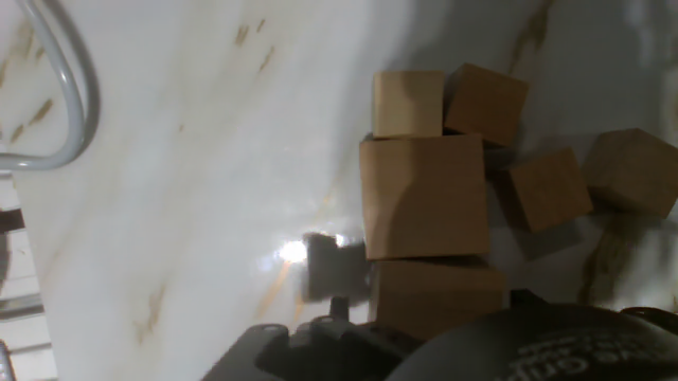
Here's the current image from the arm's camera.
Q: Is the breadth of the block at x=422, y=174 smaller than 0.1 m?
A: yes
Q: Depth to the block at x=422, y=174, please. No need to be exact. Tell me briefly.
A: The distance from the camera to the block at x=422, y=174 is 8 in.
